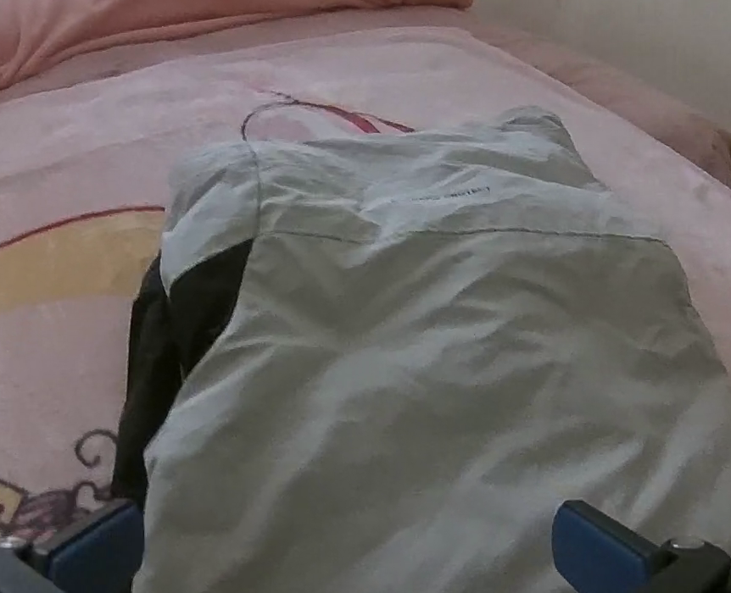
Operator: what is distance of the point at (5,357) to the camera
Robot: 26.3 centimetres
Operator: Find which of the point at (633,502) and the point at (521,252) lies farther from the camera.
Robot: The point at (521,252)
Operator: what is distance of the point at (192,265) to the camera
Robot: 26.0 centimetres
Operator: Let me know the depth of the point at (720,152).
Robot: 66.1 centimetres
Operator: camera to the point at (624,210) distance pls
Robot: 32.1 centimetres
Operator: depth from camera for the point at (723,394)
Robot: 24.8 centimetres
